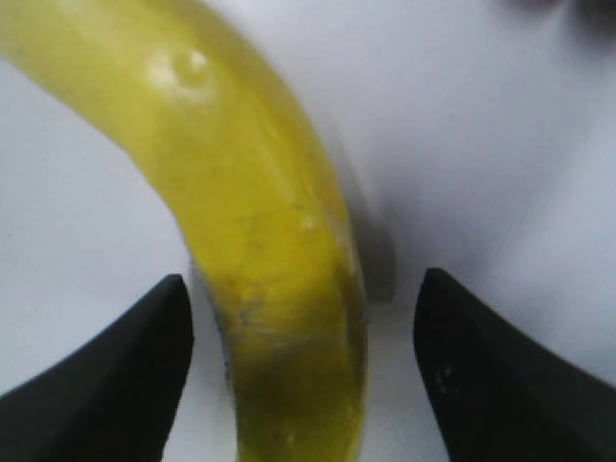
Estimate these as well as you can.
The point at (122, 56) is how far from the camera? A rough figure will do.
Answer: Looks like 80 mm.
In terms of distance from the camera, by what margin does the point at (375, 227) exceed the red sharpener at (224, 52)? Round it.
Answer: I don't see a red sharpener.
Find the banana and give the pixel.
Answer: (261, 222)
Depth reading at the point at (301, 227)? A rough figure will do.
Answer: It's roughly 87 mm from the lens.
